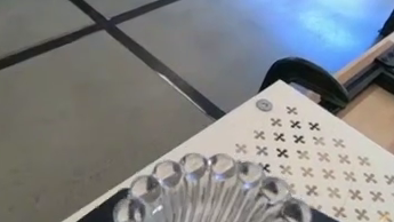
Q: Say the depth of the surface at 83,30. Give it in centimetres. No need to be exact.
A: 204 cm
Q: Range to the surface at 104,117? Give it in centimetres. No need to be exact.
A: 160 cm
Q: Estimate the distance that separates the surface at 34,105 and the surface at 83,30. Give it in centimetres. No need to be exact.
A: 62 cm
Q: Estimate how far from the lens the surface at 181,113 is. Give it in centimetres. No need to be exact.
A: 167 cm
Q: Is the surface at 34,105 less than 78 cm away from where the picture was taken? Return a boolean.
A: false
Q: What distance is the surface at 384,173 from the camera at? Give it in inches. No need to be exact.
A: 8 in
